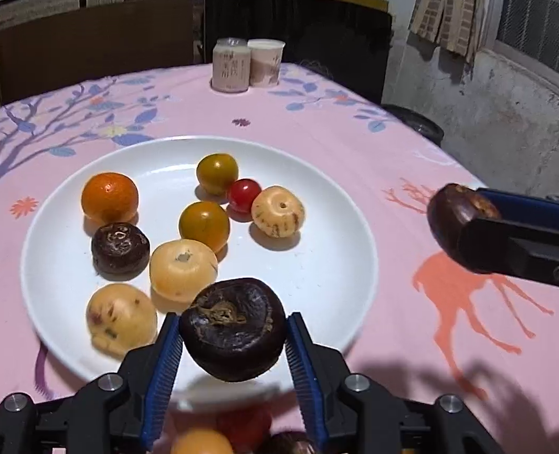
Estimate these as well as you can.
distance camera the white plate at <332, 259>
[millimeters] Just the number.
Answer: 248
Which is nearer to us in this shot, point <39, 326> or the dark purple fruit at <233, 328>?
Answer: dark purple fruit at <233, 328>
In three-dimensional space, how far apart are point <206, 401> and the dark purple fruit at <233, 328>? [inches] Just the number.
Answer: 2.2
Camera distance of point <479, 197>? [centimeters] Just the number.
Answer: 11.7
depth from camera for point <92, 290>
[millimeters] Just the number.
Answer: 193
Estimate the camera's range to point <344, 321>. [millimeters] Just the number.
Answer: 191
